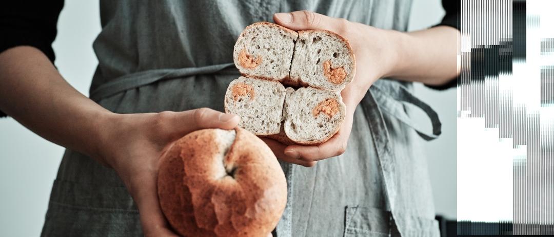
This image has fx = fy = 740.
distance from camera to the bagel located at (296, 71)? (in millimetres) A rough figure will do. Reply in plain English. Somewhere near 625 millimetres.
Determine whether the surface at (368, 125) is positioned at a distance of less than 2000 millimetres from the camera. Yes
Give me the direct distance from the surface at (368, 125) to the surface at (375, 195). (in millimetres) A rough figure will do. Reply in plain English. approx 66 millimetres
I'm wondering how far the bagel located at (296, 71) is from the surface at (353, 41). (in millimetres) A rough figure will do. Reply in plain English. Just about 54 millimetres.
Estimate the distance between the camera and the surface at (353, 41). (in millimetres) A rough figure will do. Reply in plain English. The depth is 620 millimetres.
Say the depth of the surface at (135, 65). (in millimetres) A rough figure will do. Reply in plain English. The surface at (135, 65) sits about 701 millimetres away.
Please verify whether the lens is less than 400 millimetres from the surface at (375, 195). No
